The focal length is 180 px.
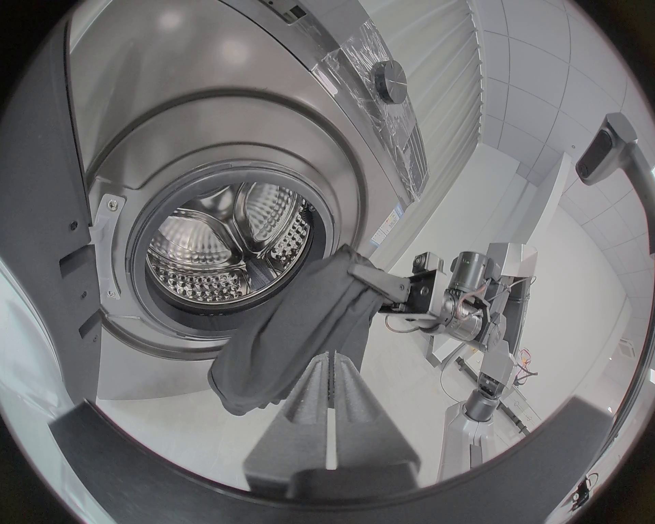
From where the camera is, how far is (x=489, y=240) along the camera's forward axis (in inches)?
70.77

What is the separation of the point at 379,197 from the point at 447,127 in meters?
1.671

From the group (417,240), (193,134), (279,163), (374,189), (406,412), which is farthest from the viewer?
(417,240)

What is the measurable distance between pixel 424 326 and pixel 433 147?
1667 mm

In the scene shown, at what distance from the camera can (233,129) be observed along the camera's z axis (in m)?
0.128

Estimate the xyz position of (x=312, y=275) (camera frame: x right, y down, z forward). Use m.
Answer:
(-0.015, 0.015, 0.188)

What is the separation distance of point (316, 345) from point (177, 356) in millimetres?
294

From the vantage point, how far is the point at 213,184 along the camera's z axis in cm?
14.5

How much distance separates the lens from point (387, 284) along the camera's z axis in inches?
7.33

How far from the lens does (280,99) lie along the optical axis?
0.127 meters

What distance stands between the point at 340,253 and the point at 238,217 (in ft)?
1.307

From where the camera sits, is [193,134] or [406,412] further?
[406,412]

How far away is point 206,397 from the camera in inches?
14.69

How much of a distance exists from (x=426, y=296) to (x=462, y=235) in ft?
8.283

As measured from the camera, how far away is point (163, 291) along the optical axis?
0.761 ft

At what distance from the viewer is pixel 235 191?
1.355 ft

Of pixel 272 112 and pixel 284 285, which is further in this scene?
pixel 284 285

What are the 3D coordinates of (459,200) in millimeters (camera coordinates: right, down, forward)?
(1826, -837, 2006)

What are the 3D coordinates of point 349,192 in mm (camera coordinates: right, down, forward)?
(37, -110, 269)

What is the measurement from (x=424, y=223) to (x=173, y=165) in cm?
261.3

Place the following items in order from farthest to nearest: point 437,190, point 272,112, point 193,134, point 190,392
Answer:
point 437,190 > point 190,392 > point 272,112 > point 193,134

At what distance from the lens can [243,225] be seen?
1.640 feet

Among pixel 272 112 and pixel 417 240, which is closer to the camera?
pixel 272 112
